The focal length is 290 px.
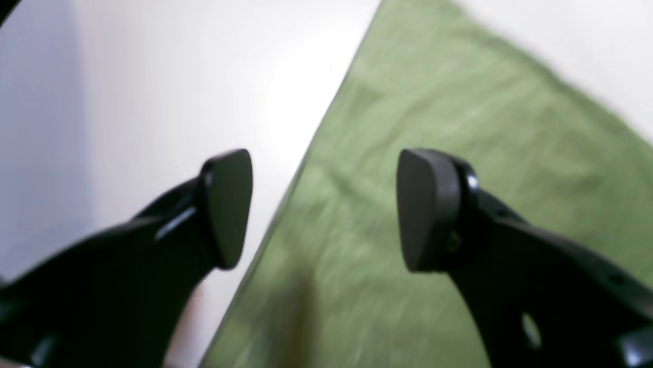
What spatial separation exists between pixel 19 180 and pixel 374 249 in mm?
234

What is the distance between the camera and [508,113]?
24.1cm

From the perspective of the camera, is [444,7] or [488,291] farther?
[444,7]

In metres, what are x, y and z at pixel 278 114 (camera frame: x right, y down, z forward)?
(-0.036, -0.051, 0.212)

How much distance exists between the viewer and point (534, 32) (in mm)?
263

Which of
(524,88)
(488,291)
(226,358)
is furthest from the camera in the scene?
(524,88)

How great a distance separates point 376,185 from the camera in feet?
0.699

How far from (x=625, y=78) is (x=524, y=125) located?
0.136m

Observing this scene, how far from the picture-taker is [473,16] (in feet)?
0.835

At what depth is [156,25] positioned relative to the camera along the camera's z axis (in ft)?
0.687

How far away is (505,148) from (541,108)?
0.183 feet

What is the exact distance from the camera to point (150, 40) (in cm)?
20.7

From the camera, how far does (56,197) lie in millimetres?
181

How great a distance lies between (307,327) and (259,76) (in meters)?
0.179

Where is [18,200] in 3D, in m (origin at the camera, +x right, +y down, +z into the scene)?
(-0.192, 0.010, 0.177)

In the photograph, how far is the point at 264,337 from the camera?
0.601 feet

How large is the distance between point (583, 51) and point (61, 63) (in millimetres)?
433

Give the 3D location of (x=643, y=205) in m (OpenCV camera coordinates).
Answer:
(0.284, 0.020, 0.251)

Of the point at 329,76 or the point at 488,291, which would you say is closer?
the point at 488,291

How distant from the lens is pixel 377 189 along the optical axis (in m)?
0.213

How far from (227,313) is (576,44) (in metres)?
0.379

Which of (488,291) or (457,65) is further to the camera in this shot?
(457,65)

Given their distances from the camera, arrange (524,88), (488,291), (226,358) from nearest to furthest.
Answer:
1. (488,291)
2. (226,358)
3. (524,88)
